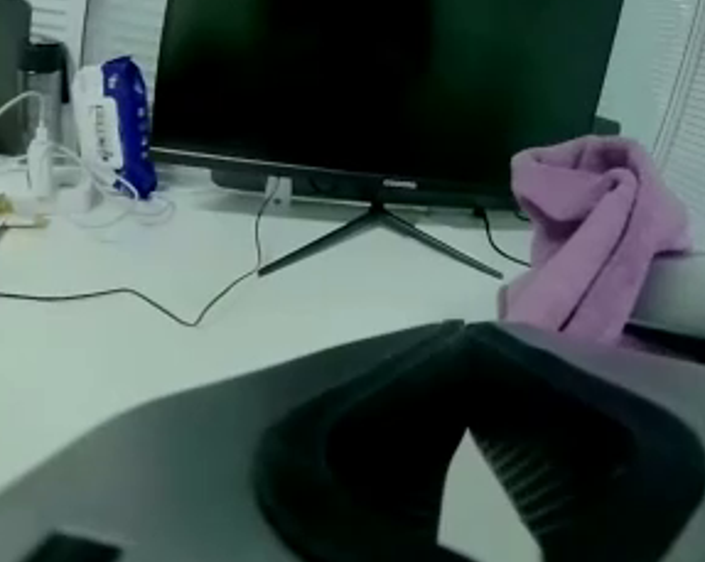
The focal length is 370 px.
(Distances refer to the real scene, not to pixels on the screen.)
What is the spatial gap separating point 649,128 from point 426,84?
73.5cm

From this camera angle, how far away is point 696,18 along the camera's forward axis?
1.644 feet

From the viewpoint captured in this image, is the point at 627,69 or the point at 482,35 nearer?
the point at 482,35

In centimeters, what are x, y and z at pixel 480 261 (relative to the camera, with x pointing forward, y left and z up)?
(56.7, -19.6, 2.4)

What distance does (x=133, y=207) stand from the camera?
0.534 metres

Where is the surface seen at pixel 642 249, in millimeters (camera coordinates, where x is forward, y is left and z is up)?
(108, -102, 5)

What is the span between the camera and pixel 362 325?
433mm

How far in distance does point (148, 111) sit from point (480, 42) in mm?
479

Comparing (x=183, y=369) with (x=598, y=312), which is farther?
(x=183, y=369)

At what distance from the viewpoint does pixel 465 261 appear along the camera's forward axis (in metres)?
0.551

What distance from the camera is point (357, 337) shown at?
41.8 centimetres

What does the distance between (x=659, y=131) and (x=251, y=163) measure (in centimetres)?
98.4

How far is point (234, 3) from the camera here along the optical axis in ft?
1.118

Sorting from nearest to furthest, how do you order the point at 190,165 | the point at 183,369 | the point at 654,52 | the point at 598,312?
the point at 598,312 → the point at 183,369 → the point at 190,165 → the point at 654,52

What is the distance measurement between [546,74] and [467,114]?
5.56 inches

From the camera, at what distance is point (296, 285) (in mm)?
470

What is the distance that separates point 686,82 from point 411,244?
0.872 m

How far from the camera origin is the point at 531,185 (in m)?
0.144

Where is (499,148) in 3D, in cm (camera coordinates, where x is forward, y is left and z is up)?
(47.8, -20.7, 18.4)

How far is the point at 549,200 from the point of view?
138 mm

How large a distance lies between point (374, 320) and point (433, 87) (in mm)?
296

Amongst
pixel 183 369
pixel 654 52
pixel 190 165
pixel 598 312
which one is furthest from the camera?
pixel 654 52

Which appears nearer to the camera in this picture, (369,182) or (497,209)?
(369,182)
